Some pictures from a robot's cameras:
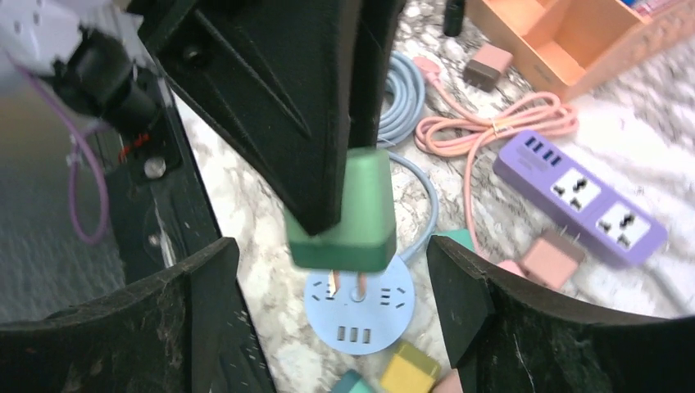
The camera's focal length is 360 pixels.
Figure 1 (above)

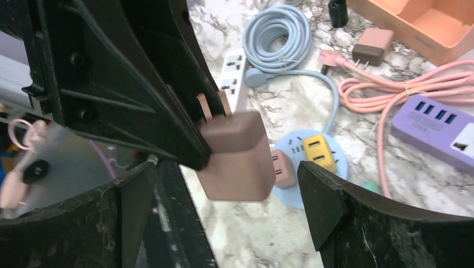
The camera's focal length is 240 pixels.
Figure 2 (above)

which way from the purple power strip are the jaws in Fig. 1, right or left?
left
